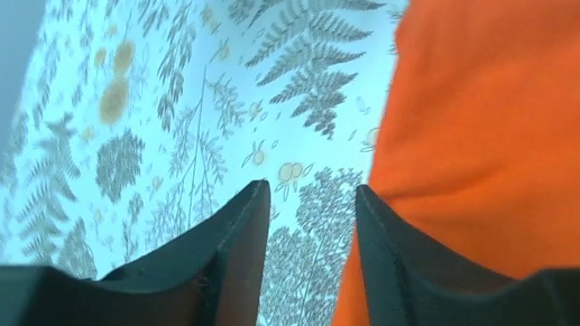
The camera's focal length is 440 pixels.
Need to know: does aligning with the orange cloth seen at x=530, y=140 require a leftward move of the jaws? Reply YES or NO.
NO.
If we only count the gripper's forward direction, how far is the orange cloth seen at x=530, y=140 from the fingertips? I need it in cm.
2.4 cm.
